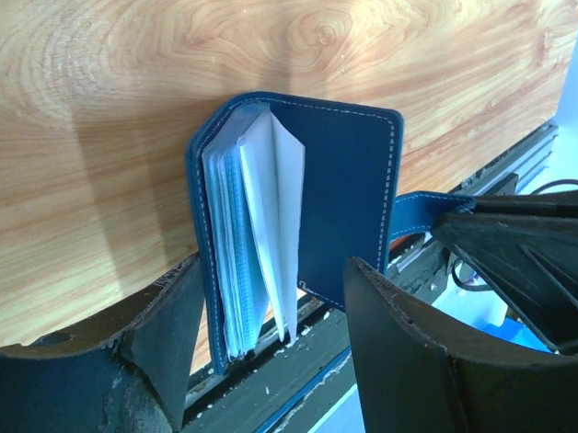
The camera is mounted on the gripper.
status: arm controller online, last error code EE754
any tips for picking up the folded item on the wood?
grip it gently by the cover and keep it closed so the loose sheets don't slip out or crease.
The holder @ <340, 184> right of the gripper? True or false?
true
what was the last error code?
it was EE754
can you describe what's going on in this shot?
a dark blue, wallet-like item with pale stitching sits partly open on a light wood surface, with dark gripper fingers close to it. a dark rail runs along the edge of the wood, and there's a light blue area beyond it.
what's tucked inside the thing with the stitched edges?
some white and light blue sheets that look like paper are inside the dark blue stitched cover.
